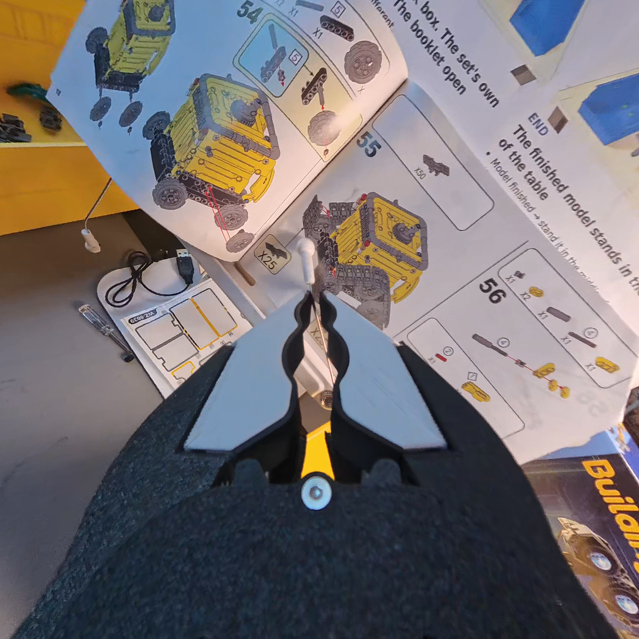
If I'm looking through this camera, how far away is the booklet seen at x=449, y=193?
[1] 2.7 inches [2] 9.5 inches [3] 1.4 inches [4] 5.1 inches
4
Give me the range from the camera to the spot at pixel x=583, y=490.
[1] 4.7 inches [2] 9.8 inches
2
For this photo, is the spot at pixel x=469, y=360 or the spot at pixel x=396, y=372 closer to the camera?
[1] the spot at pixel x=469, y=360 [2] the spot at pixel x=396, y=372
2
